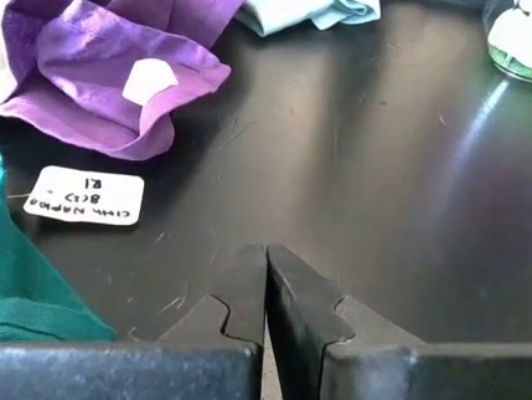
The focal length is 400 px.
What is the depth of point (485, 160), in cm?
24.2
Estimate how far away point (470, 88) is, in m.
0.303
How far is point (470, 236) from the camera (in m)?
0.199
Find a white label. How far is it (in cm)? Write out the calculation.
Position in the image: (86, 199)
Edge pixels: (32, 190), (140, 203)
Size in the image = sqrt((140 - 32)**2 + (203 - 190)**2) = 109 px
Actual size ~ 5.0 cm
Distance from the camera = focal length * actual size / size in the image = 400 * 5.0 / 109 = 18.3 cm
